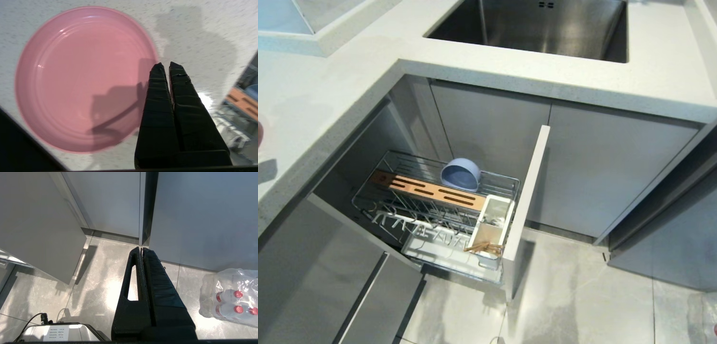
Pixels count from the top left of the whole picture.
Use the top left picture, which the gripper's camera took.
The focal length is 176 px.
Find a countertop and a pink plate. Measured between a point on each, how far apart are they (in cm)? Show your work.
Countertop: pixel (209, 10), depth ≈ 27.6 cm
Pink plate: pixel (82, 77), depth ≈ 26.1 cm
Difference in the image plane ≈ 22.2 cm
Depth difference = 27.6 - 26.1 = 1.5 cm
Total distance = √(difference in the image plane² + depth difference²) = √(22.2² + 1.5²) = 22.3 cm
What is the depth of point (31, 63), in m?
0.255
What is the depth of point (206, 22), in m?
0.272
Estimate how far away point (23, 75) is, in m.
0.249
